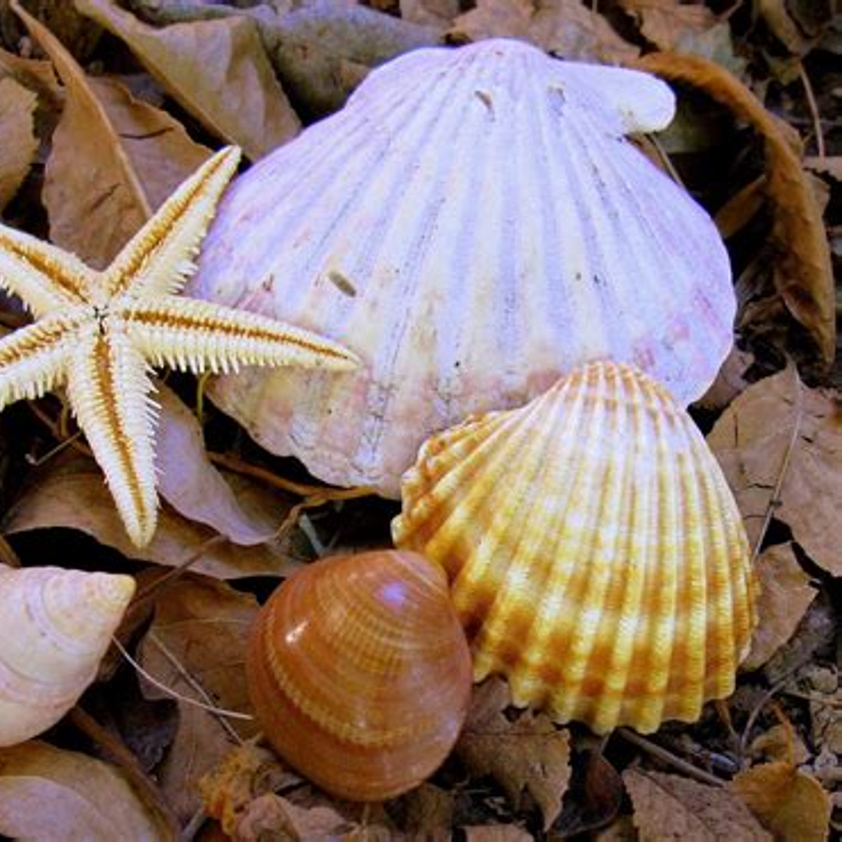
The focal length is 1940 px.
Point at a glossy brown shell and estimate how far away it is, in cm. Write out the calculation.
Position in the image: (361, 672)
Edges: (359, 554), (364, 800)
Span in pixels = sqrt((364 - 359)^2 + (800 - 554)^2) = 246 px
Physical span ≈ 4.2 cm
Distance from the camera = focal length * physical span / span in pixels = 1940 * 4.2 / 246 = 33.1 cm
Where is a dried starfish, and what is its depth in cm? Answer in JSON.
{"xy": [110, 339], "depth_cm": 36.8}
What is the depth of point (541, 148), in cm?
37.4
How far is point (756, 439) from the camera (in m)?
0.393
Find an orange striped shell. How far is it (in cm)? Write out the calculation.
Position in the image: (588, 550)
Edges: (489, 414), (702, 704)
Span in pixels = sqrt((702 - 489)^2 + (704 - 414)^2) = 360 px
Physical span ≈ 6.5 cm
Distance from the camera = focal length * physical span / span in pixels = 1940 * 6.5 / 360 = 35.0 cm
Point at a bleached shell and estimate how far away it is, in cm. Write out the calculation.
Position in the image: (466, 255)
Edges: (189, 291), (679, 191)
Span in pixels = sqrt((679 - 189)^2 + (291 - 191)^2) = 500 px
Physical span ≈ 9.6 cm
Distance from the camera = focal length * physical span / span in pixels = 1940 * 9.6 / 500 = 37.2 cm
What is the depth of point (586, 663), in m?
0.352
